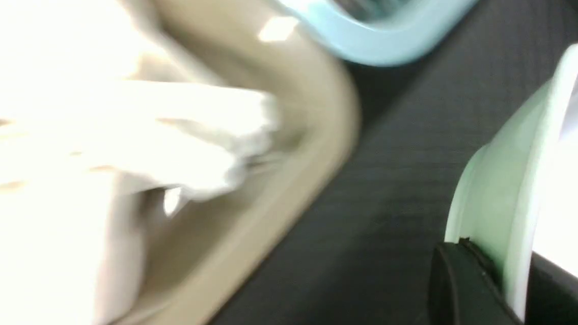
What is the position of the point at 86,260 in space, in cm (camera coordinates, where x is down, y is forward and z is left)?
(3.8, 18.1, 7.8)

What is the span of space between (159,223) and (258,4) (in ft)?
0.424

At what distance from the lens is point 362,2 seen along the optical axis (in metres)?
0.247

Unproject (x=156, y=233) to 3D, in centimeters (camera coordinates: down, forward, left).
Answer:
(3.7, 24.3, 6.9)

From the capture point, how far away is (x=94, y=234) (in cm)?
18.6

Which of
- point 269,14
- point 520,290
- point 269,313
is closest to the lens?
point 520,290

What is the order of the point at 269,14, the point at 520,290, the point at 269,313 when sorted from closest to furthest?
the point at 520,290
the point at 269,14
the point at 269,313

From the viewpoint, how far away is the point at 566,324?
8.3 cm

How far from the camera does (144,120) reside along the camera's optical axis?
0.595 ft

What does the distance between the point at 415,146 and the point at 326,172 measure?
4.58 inches

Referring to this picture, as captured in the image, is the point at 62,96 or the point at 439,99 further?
the point at 439,99

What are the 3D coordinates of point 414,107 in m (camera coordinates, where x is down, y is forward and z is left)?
(-0.033, 0.270, -0.074)

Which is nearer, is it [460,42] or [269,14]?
[269,14]

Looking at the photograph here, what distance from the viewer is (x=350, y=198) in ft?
0.866

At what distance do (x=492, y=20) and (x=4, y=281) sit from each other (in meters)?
0.283

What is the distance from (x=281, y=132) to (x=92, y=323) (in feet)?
0.341

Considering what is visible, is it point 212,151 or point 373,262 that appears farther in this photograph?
point 373,262

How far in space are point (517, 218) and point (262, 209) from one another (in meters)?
0.094

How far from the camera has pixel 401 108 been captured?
10.58 inches

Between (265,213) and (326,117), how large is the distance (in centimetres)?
4.3

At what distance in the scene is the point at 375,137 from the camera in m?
0.266

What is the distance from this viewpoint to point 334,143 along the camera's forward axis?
0.173 meters

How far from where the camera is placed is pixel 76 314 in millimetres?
172
